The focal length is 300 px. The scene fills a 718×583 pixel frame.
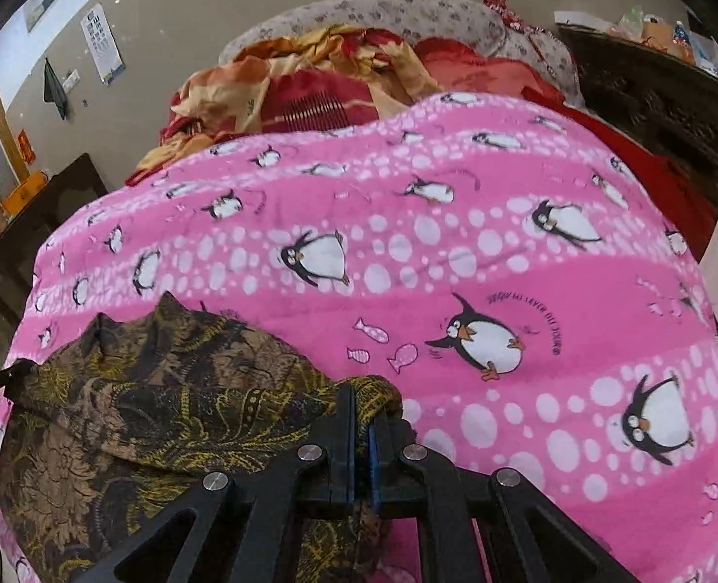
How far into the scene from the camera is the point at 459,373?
0.155 m

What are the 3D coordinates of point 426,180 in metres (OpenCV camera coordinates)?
(0.059, -0.098, 0.249)

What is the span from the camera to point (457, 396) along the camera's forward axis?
14.8 cm

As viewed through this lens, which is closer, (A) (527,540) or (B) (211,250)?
(A) (527,540)

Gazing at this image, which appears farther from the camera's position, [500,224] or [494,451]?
[500,224]

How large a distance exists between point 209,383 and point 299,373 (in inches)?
2.52

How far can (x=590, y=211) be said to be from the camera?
0.176 meters

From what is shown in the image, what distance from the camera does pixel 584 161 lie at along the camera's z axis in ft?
0.740

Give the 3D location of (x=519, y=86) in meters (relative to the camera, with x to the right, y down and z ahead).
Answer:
(0.377, -0.490, 0.515)

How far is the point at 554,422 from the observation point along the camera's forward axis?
4.59 inches

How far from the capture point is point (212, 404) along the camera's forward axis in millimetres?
136

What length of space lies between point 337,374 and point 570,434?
0.443 ft

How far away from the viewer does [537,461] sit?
110 millimetres

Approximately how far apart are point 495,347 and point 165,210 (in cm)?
34.9

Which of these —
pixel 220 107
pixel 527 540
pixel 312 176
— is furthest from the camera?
pixel 220 107

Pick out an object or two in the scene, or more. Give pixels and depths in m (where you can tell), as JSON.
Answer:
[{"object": "garment", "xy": [153, 392]}, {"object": "quilt", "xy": [320, 87], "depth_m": 0.586}, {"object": "blanket", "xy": [507, 250], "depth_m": 0.181}]

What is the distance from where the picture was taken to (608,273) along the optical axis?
0.465 ft

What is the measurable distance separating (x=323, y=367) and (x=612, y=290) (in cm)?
18.6
